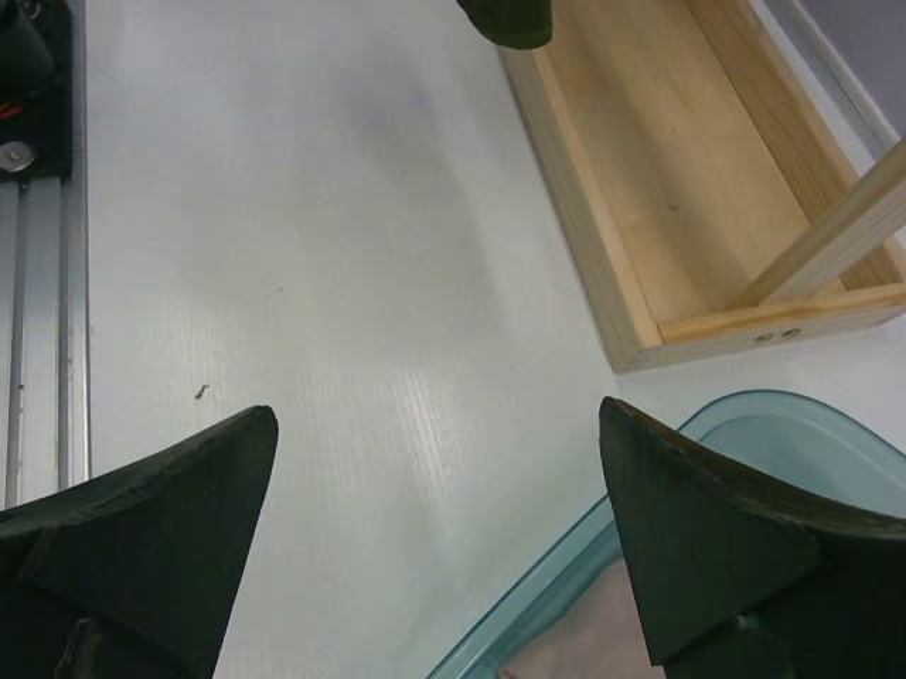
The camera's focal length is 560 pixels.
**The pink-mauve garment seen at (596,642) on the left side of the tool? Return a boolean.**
False

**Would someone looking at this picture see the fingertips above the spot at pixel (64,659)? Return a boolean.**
True

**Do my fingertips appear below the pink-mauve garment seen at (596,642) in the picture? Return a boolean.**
False

